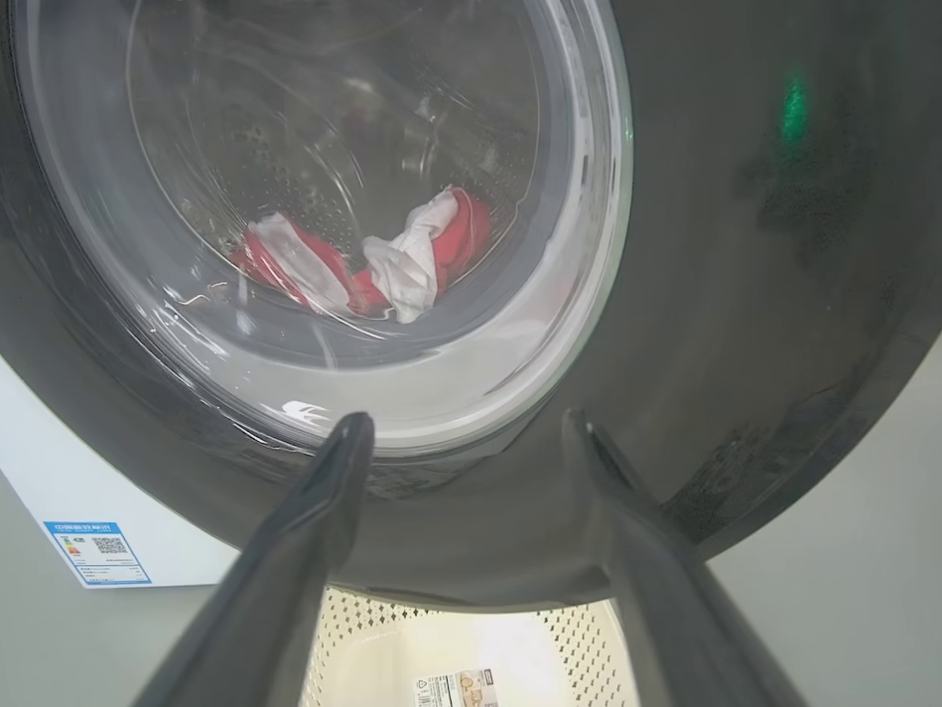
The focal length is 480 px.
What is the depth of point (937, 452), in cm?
80.8
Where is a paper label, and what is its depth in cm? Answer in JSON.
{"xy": [456, 693], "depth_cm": 45.7}
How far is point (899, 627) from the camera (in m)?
0.544
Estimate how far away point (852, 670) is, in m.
0.500
